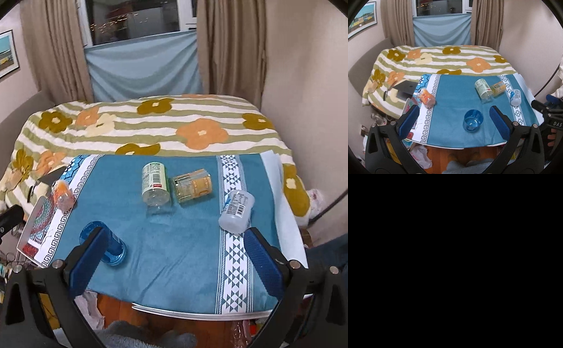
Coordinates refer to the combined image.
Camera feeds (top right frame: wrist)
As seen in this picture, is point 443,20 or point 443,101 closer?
point 443,101

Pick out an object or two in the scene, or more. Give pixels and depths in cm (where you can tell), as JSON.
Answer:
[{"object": "table", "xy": [455, 96], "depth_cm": 41.0}, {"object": "clear blue plastic cup", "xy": [473, 122]}, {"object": "flowered striped blanket", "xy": [442, 60], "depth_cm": 98.3}]

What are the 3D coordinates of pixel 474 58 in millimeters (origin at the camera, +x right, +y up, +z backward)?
(247, 306, -1013)

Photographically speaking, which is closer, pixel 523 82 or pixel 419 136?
pixel 419 136

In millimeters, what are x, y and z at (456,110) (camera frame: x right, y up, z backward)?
(6, -126, -358)

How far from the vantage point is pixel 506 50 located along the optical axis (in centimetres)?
112.7

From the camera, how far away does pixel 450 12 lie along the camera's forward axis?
109.9cm

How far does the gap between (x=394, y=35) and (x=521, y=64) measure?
7.006 feet

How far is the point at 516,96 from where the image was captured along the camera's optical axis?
32.5cm

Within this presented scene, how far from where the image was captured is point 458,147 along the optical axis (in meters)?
0.237

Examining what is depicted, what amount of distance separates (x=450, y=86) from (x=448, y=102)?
0.323ft

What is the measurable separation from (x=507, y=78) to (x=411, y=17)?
1642mm

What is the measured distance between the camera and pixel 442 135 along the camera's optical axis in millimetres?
274

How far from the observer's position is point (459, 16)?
3.758 ft

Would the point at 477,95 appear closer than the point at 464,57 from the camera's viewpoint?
Yes

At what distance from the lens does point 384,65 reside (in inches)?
31.08

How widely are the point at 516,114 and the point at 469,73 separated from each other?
0.588m

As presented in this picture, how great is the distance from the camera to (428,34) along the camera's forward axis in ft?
4.420
